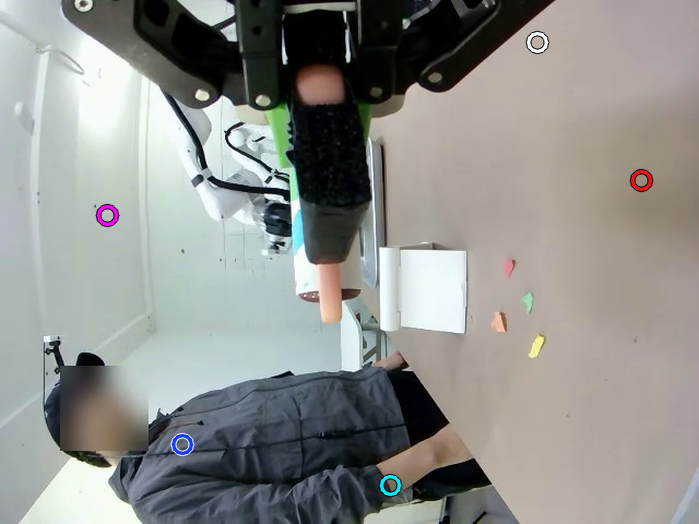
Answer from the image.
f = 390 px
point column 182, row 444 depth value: 669 millimetres
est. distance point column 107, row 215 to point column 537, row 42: 3473 millimetres
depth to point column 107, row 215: 2980 millimetres
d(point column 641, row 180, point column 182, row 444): 821 millimetres
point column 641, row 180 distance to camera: 189 millimetres
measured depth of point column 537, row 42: 280 millimetres
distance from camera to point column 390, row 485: 587 millimetres
